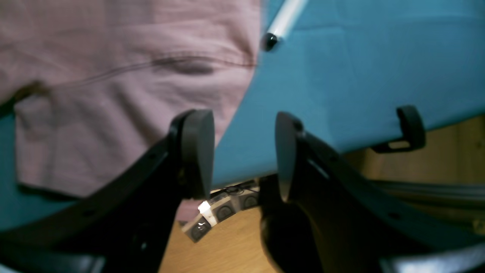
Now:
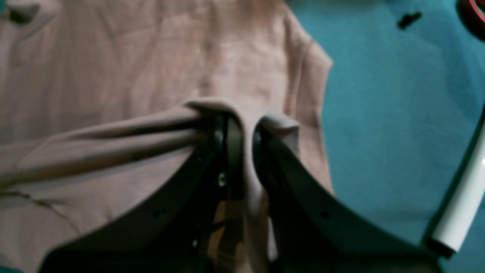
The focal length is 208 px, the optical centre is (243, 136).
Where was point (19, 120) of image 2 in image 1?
out of view
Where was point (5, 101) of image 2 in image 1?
out of view
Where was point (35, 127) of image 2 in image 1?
out of view
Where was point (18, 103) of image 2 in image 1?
out of view
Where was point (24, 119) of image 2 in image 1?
out of view
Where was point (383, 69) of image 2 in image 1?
out of view
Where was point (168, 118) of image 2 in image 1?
out of view
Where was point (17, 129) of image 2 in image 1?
out of view
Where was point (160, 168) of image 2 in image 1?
out of view
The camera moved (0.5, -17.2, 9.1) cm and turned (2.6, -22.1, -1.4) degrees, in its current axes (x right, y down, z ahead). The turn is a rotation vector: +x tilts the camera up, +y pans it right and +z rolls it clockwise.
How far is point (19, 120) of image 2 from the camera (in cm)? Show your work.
Same point in image 1: out of view, so can't triangulate
Estimated depth ~ 15.0 cm
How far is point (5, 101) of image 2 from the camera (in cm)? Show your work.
Same point in image 1: out of view, so can't triangulate
Estimated depth ~ 15.4 cm
